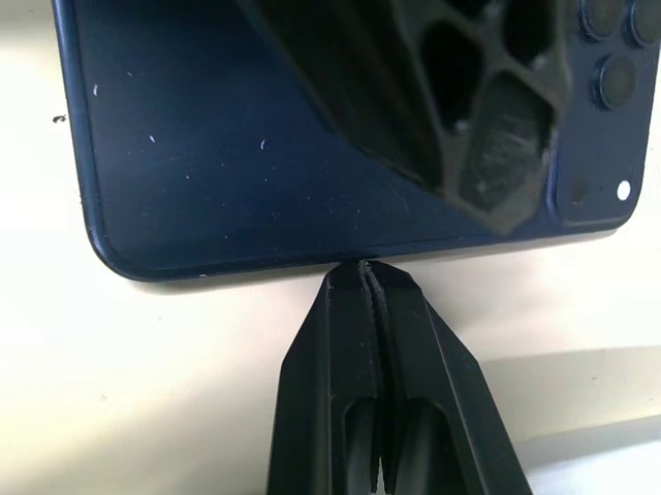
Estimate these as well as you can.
Operator: What distance is the spot at [95, 97] from the camera at? Don't use digits.
Robot: Seven centimetres.
Operator: Tell me which of the spot at [362, 307] and the spot at [569, 409] is more distant from the lens.
Robot: The spot at [569, 409].
Operator: Estimate depth: the spot at [196, 100]. Don't use digits.
Robot: Eight centimetres.
Operator: What is the depth value of the spot at [398, 359]? Don't use digits.
Robot: Six centimetres.
Operator: Tell me the distance from the camera to the spot at [233, 410]. Don't use digits.
Robot: Nine centimetres.
Operator: depth from camera for the spot at [184, 139]
Don't use digits.
Robot: Eight centimetres.
Operator: Between the spot at [233, 410] and the spot at [569, 409], what's the distance? Don't use digits.
Robot: Ten centimetres.
